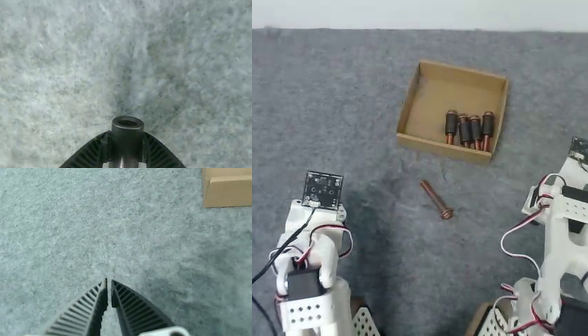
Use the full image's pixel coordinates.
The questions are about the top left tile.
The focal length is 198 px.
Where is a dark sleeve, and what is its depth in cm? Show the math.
Location: (127, 134)
Edge pixels: (111, 148), (143, 151)
Size in pixels = √((143 − 111)² + (151 − 148)²) = 32 px
True size ≈ 1.9 cm
Depth = focal length × true size ÷ size in pixels = 198 × 1.9 ÷ 32 = 11.8 cm
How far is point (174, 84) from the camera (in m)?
0.128
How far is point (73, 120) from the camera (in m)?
0.139
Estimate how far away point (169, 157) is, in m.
0.101
